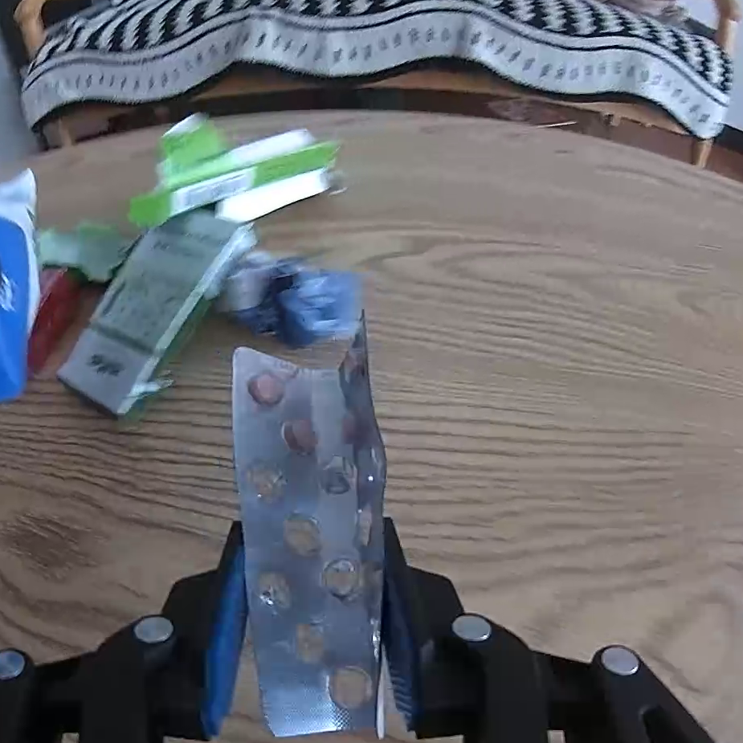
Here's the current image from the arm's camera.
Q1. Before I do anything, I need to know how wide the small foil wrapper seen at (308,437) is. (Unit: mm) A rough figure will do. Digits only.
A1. 29

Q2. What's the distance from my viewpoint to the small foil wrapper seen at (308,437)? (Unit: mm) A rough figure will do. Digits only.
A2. 105

